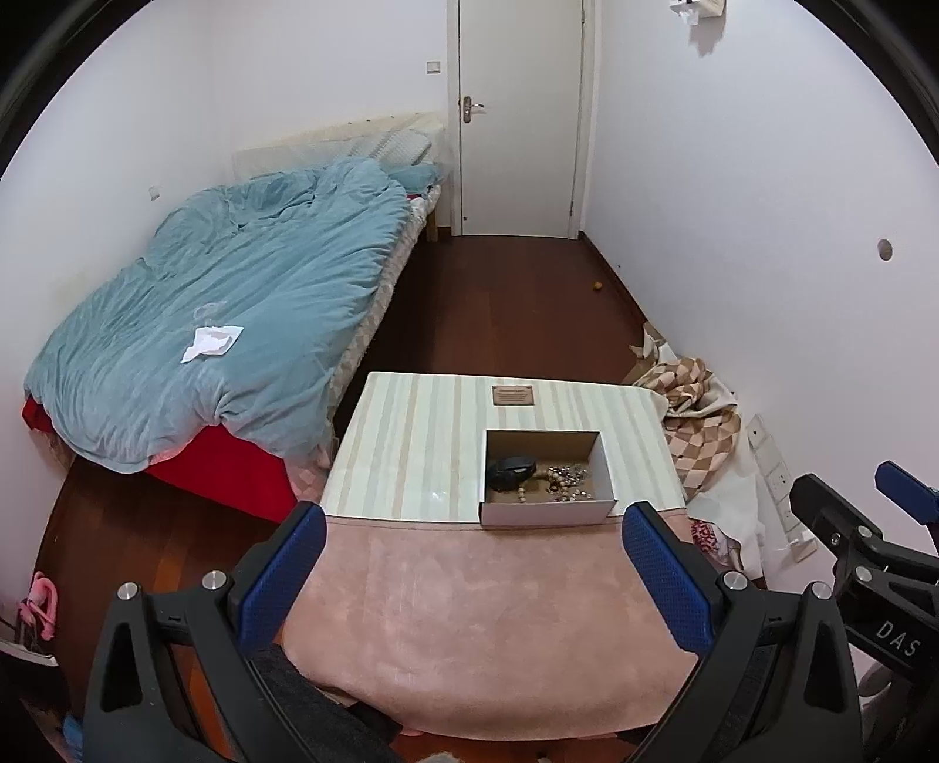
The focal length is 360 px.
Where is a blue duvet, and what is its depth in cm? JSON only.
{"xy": [281, 255], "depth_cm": 88.5}
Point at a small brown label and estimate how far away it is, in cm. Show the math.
Location: (503, 395)
Edges: (493, 395), (533, 395)
Size in the image = 533 - 493 = 40 px
Real size ≈ 7.6 cm
Depth = focal length · real size / size in the image = 360 · 7.6 / 40 = 68.4 cm
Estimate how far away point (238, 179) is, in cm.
183.5
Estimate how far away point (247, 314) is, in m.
0.581
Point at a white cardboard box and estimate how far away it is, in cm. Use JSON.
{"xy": [500, 509], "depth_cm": 44.6}
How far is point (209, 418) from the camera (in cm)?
49.9
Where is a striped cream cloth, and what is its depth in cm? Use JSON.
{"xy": [409, 456], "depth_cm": 57.0}
